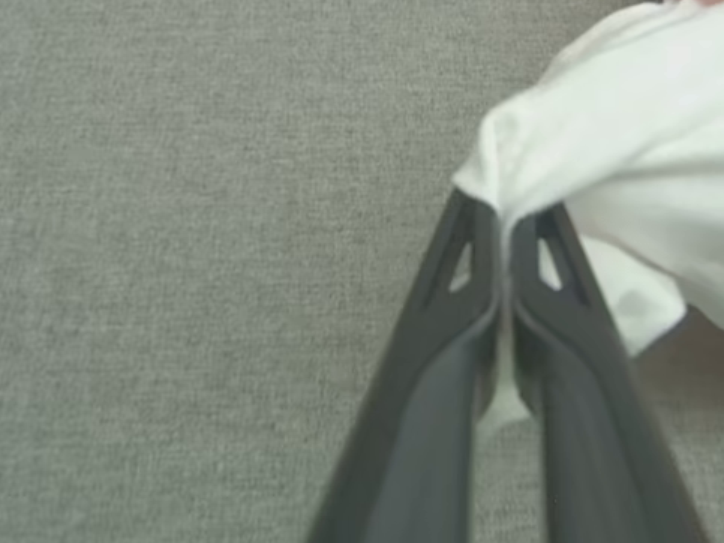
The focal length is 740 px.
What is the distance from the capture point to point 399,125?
223 mm

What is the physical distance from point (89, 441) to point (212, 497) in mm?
33

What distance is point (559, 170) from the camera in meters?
0.096

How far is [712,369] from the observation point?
18.7 cm

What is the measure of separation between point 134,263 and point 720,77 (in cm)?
15.6

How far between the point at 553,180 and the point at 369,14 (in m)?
0.169

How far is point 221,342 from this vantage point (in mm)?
198

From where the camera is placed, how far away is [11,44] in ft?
0.808

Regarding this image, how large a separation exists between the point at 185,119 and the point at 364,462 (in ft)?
0.594

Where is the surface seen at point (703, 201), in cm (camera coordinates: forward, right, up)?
(10.8, 5.3, 1.0)

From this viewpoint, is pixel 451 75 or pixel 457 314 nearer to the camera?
pixel 457 314

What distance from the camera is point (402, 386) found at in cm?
7.3

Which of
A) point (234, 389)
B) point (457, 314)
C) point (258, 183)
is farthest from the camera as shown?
point (258, 183)

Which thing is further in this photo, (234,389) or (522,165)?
(234,389)

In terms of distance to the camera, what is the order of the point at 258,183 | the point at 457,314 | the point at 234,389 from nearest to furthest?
1. the point at 457,314
2. the point at 234,389
3. the point at 258,183

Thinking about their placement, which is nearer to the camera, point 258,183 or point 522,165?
point 522,165

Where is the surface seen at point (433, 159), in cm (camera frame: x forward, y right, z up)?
(21.7, 2.2, 3.3)

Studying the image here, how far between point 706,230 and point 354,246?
4.38 inches

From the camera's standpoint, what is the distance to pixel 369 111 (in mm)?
225

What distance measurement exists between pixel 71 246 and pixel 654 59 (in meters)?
0.162

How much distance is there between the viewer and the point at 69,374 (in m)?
0.197

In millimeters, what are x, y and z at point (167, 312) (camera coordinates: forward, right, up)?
(202, -49, -10)

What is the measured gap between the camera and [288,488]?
0.183 metres
